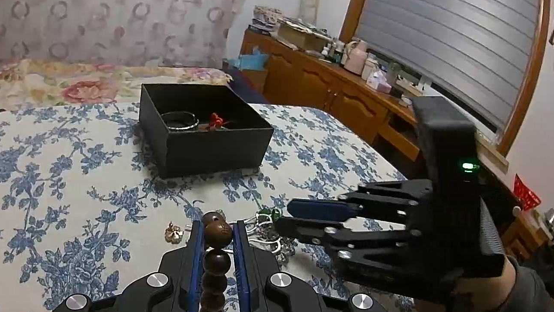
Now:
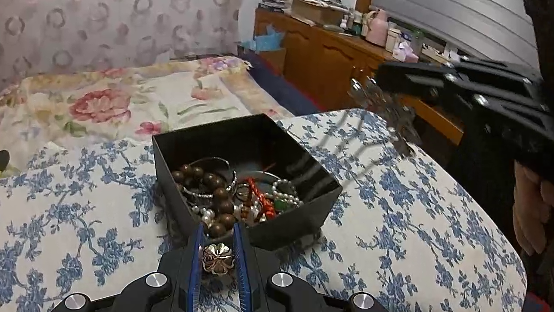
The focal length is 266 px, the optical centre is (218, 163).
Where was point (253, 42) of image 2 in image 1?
[238, 60]
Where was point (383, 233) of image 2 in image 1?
[314, 182]
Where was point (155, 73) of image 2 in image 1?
[143, 73]
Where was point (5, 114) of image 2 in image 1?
[1, 87]
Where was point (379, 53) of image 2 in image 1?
[355, 80]
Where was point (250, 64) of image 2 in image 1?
[231, 78]
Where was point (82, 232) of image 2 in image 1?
[76, 144]
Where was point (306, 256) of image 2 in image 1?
[244, 181]
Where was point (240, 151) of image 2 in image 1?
[204, 111]
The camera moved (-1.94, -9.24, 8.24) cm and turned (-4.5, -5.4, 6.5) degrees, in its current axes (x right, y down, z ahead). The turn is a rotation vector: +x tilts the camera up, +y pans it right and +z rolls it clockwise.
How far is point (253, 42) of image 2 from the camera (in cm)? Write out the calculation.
Match in image 1: (238, 60)
Lens distortion: too large to triangulate
Depth by eye ≈ 178.8 cm
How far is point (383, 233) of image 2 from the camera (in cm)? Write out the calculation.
Match in image 1: (314, 182)
Lens distortion: too large to triangulate
Depth by eye ≈ 24.0 cm
